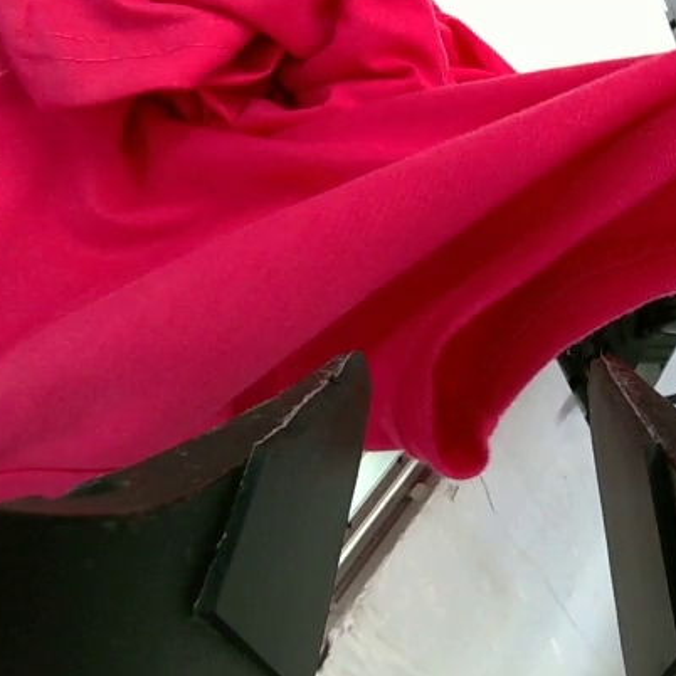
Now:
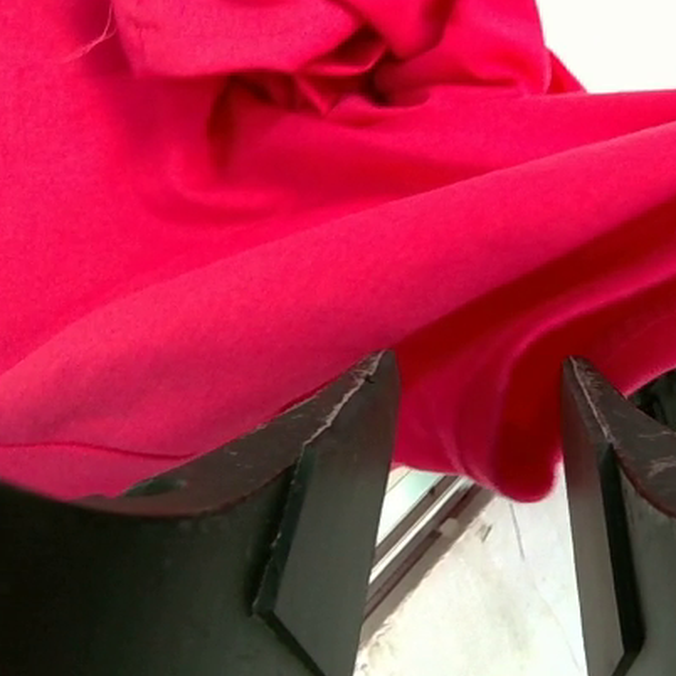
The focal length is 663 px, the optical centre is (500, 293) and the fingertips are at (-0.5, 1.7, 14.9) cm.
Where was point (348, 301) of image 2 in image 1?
[255, 307]
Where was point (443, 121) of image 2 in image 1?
[342, 120]
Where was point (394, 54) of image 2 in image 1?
[292, 55]
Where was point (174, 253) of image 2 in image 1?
[101, 274]
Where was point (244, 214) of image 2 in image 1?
[166, 228]
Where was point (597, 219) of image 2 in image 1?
[470, 207]
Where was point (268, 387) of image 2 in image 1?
[197, 395]
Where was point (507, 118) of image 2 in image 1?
[398, 112]
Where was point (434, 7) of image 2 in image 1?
[323, 7]
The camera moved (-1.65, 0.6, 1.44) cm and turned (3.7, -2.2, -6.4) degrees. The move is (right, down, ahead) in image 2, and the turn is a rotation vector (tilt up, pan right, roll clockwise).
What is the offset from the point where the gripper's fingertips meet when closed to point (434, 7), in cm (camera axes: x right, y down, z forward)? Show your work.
Same point in image 1: (323, 7)
Lens distortion: small
Without the rotation = (323, 7) rotated by (-3.7, 2.2, 6.4) degrees = (384, 43)
Parallax in x = 384 - 434 = -50 px
Pixels from centre = 384 - 500 = -116 px
Depth = (focal length * move right - pixels from centre * move ahead) / parallax = (663 * (-1.65) - (-116) * 1.44) / (-50) = (-1093.95 - (-167.04)) / (-50) = -926.91 / (-50) = 18.5 cm
Right of the camera = (x - centre x) * depth / focal length = (434 - 500) * 18.5 / 663 = -1.8 cm
Down from the camera = (y - centre y) * depth / focal length = (7 - 293) * 18.5 / 663 = -8.0 cm
From the fingertips = (right, down, depth) - fingertips = (-1.8, -8.0, 18.5) - (-0.5, 1.7, 14.9) = (-1.3, -9.7, 3.6) cm
Would the fingertips close on that exact spot? no
